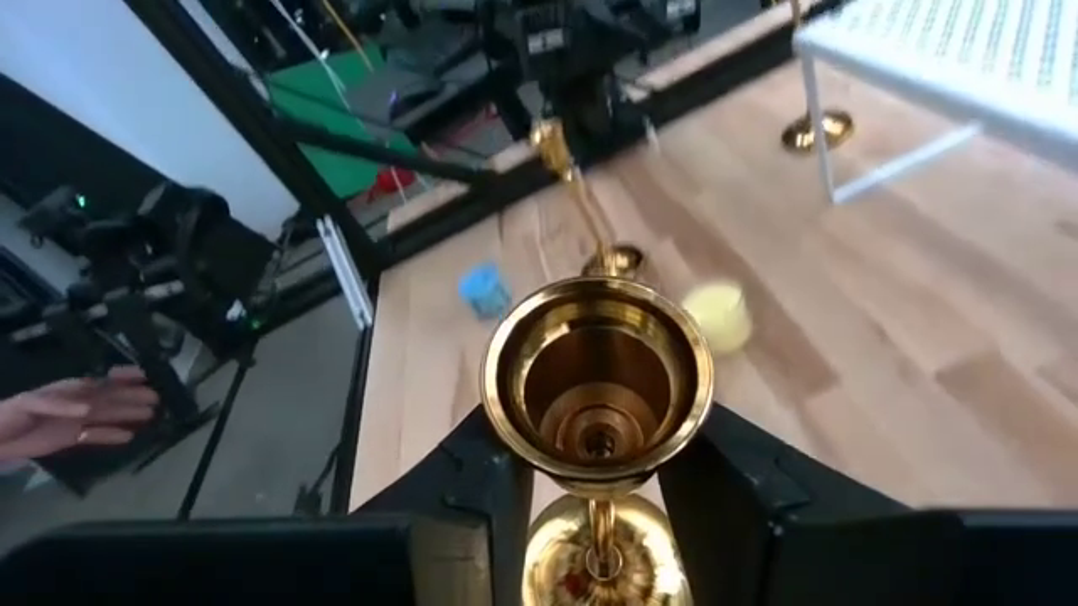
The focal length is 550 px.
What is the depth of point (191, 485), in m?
2.176
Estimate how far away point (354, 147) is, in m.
0.666
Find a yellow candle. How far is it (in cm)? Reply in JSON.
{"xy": [713, 303], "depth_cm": 40.5}
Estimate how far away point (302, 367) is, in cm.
68.5
